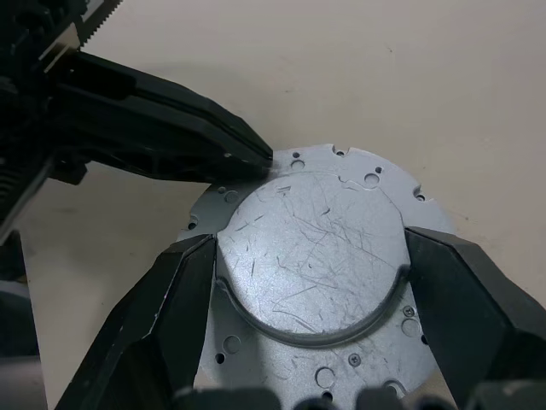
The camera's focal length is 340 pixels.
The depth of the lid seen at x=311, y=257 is 0.100 m.
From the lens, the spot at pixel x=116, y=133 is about 0.097 m away.
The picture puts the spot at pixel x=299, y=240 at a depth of 0.103 m.
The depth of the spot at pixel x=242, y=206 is 0.111 m.
